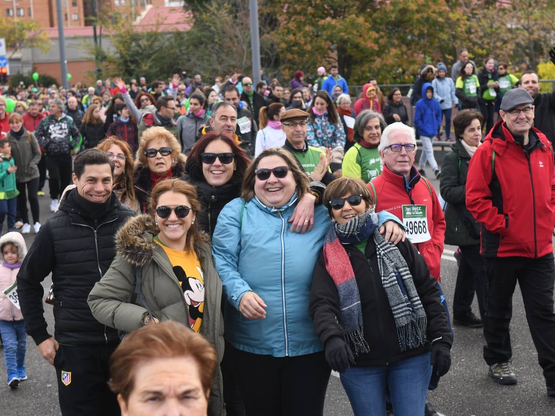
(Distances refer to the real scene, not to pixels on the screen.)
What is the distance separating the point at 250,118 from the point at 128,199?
7076mm

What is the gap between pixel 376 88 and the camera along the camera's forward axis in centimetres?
1699

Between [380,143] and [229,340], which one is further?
[380,143]

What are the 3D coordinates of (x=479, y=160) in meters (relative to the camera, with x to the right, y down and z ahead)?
(1.43, -0.34, 5.64)

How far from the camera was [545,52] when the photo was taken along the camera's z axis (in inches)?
1210

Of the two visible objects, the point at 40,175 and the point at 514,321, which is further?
the point at 40,175

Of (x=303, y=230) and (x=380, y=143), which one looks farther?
(x=380, y=143)

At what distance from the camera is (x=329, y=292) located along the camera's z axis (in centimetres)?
396

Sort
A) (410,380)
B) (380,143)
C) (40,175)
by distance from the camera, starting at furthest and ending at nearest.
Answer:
1. (40,175)
2. (380,143)
3. (410,380)

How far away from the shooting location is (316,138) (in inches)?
439

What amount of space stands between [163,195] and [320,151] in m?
3.59

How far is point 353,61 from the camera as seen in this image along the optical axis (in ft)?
117

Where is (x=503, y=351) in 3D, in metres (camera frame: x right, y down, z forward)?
(1.70, 1.08, 6.02)

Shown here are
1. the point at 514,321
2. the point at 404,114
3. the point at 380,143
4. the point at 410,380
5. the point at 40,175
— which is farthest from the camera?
the point at 404,114

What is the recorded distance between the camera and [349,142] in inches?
485

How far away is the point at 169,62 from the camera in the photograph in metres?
43.7

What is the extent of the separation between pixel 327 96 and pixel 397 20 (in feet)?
80.0

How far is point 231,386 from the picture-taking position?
4621 millimetres

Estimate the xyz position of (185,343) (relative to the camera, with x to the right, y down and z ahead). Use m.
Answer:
(-0.27, 0.40, 2.37)

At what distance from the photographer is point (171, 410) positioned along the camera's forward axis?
225cm

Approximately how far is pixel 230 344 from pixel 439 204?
5.85 ft

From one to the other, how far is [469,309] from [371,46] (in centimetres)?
2701

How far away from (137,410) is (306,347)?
6.17ft
